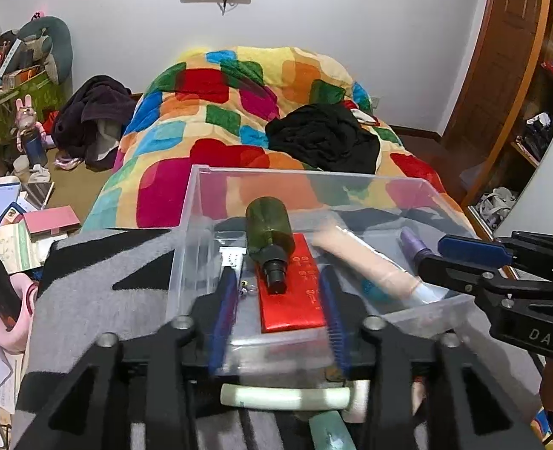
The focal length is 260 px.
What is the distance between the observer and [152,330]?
164mm

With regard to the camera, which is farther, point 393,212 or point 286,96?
point 286,96

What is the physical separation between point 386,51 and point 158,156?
1.701m

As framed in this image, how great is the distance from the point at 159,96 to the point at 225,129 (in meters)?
0.228

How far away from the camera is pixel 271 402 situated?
5.23 inches

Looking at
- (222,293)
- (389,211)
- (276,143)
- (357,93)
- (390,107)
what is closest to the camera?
(222,293)

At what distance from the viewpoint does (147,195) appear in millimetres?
358

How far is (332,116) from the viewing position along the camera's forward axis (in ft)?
2.215

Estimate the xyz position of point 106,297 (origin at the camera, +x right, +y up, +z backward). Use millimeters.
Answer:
(-134, -59, -170)

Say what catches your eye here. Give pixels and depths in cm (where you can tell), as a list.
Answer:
- red box (292, 307): 17.2 cm
- clear bin (194, 214)

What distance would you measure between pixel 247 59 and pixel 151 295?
0.741 m

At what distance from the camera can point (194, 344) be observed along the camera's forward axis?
0.237 feet

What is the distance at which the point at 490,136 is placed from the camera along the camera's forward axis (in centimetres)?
138.0

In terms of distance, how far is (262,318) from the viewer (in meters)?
0.166

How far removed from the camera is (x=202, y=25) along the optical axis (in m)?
1.104

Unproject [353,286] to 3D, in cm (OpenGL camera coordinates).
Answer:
(6.8, -5.5, -22.0)

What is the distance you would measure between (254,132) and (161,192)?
14.03 inches

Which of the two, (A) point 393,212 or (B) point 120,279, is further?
(A) point 393,212
